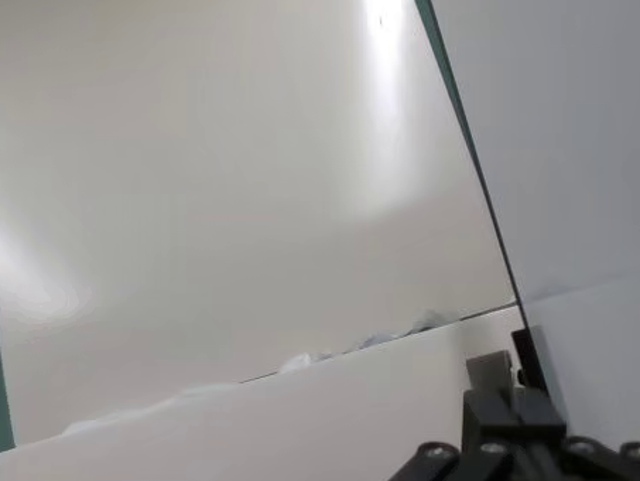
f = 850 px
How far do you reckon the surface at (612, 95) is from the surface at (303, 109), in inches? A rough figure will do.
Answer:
It's about 38 in.
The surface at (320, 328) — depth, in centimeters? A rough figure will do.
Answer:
About 124 cm.
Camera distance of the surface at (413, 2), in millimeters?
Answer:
Approximately 1396 mm.
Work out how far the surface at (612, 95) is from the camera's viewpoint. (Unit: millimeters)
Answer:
435 mm.
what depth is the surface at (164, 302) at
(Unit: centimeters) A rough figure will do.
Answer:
Depth: 130 cm.
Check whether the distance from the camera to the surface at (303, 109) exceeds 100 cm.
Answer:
yep
